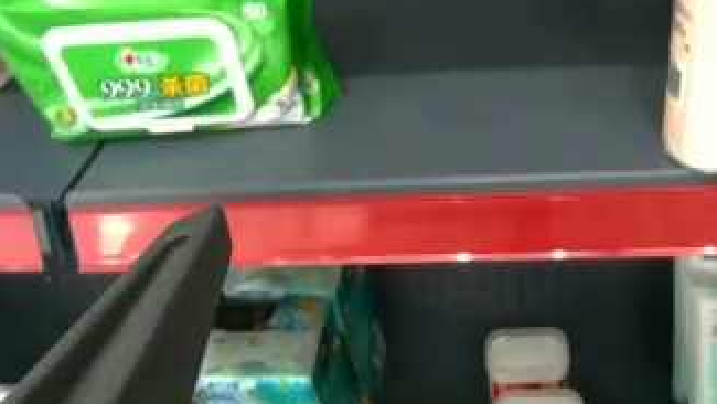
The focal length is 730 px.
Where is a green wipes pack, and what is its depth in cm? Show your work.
Location: (159, 45)
Endpoints: (3, 58), (313, 30)
Apparent size = sqrt((313 - 3)^2 + (58 - 30)^2) = 311 px
Actual size: about 18.9 cm
Distance from the camera = focal length * actual size / apparent size = 730 * 18.9 / 311 = 44.4 cm
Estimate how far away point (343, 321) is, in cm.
68.0
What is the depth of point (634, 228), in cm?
41.5
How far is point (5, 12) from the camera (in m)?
0.418
